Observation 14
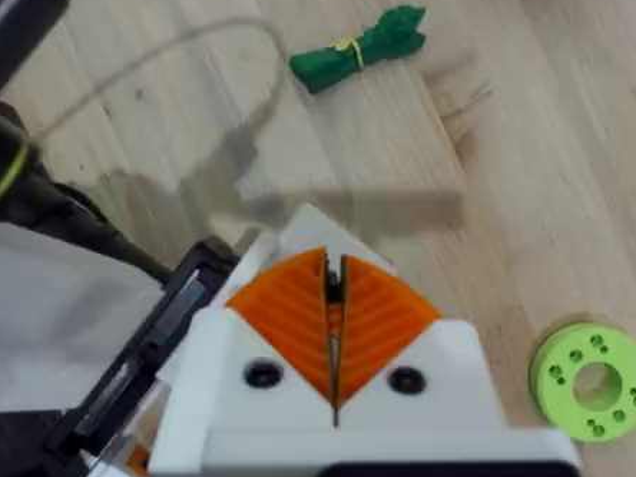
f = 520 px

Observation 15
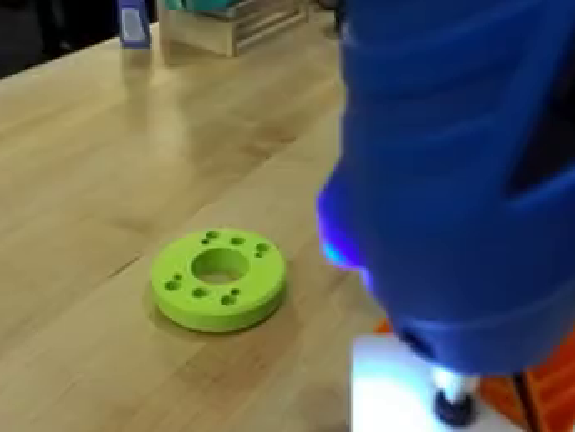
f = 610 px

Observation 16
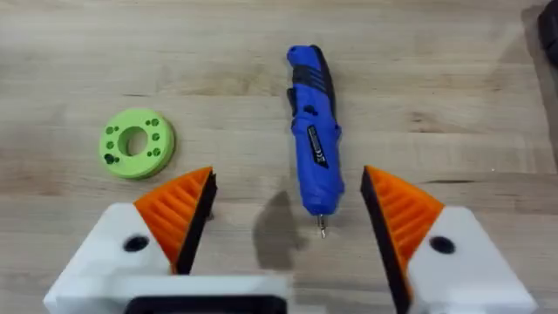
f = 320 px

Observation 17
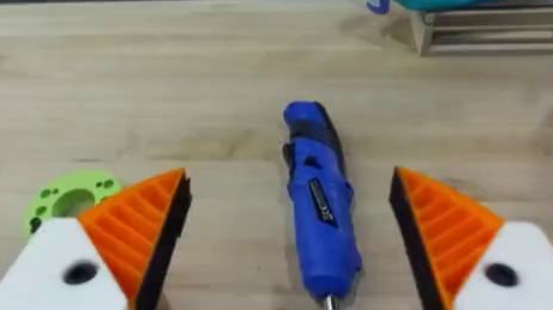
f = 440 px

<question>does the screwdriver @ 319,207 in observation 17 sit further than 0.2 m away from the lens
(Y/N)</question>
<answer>Y</answer>
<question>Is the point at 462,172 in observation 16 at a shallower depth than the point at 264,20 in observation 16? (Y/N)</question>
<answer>Y</answer>
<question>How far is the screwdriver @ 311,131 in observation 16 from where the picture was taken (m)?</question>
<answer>about 0.351 m</answer>
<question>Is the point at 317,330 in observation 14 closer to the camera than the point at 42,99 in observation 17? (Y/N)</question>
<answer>Y</answer>
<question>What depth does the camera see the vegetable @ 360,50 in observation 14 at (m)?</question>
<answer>about 0.375 m</answer>
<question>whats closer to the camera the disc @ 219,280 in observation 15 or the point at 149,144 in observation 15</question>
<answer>the disc @ 219,280 in observation 15</answer>
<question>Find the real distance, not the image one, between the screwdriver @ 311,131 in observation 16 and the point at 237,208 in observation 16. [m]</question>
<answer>about 0.128 m</answer>
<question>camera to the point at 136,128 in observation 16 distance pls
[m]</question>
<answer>about 0.399 m</answer>
